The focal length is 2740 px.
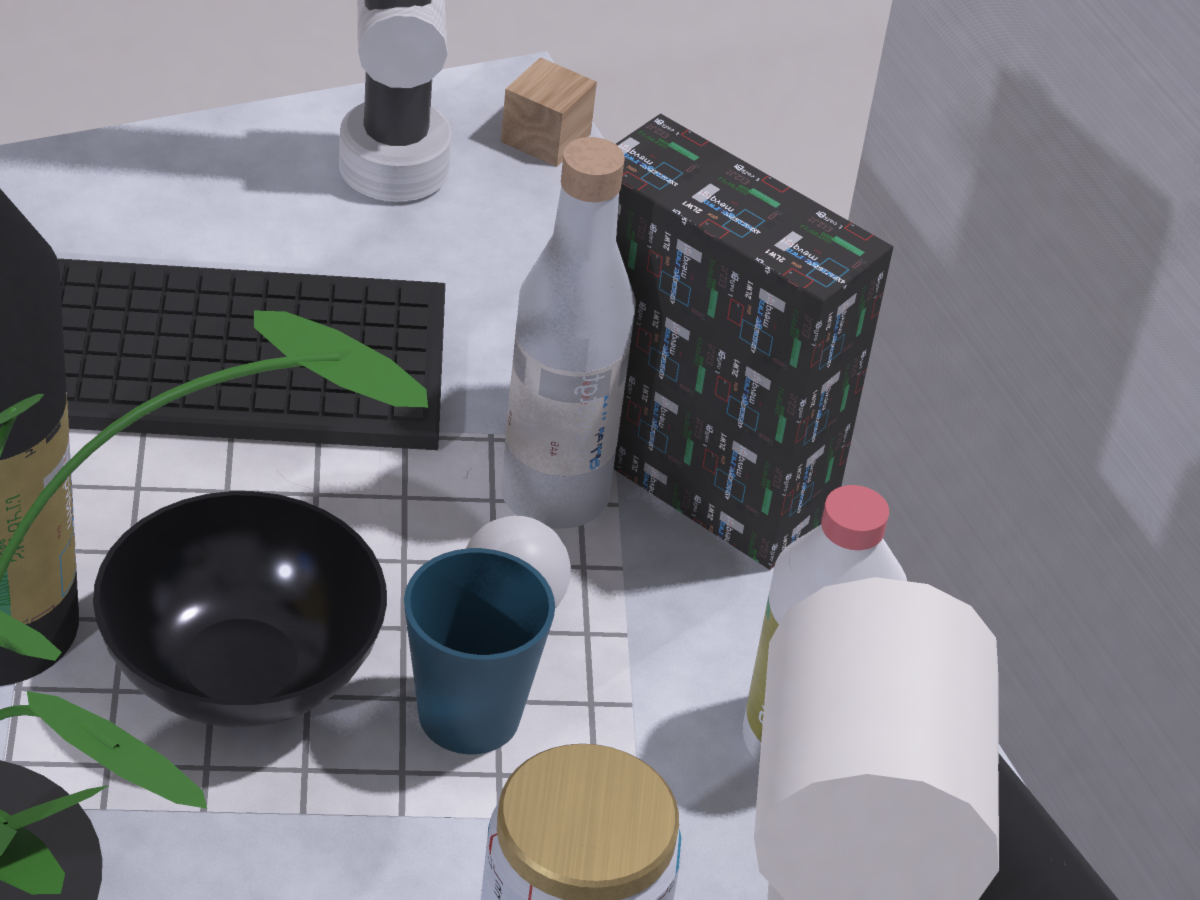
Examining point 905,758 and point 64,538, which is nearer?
point 905,758

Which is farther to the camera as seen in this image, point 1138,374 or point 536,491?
point 1138,374

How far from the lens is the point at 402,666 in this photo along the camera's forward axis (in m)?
1.396

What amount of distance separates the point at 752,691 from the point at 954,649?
344mm

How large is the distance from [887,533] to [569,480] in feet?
2.225

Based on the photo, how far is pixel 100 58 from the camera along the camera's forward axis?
9.165ft

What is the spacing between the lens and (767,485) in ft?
4.709

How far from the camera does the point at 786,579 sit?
4.262 ft

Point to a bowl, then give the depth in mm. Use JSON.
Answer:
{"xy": [240, 606], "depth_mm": 1408}

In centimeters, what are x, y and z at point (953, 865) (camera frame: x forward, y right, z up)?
(100.0, 12.9, -15.2)

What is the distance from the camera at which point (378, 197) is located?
165.8cm

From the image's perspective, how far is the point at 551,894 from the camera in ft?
3.771

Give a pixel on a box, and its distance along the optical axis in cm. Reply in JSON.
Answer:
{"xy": [739, 339], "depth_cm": 139.2}

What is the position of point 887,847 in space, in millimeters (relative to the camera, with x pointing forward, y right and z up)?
(997, 105, -145)

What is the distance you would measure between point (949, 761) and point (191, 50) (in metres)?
1.984

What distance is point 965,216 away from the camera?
6.129 ft

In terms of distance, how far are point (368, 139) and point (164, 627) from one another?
1.279 ft

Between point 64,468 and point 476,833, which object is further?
point 476,833

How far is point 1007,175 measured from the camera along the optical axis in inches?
71.00
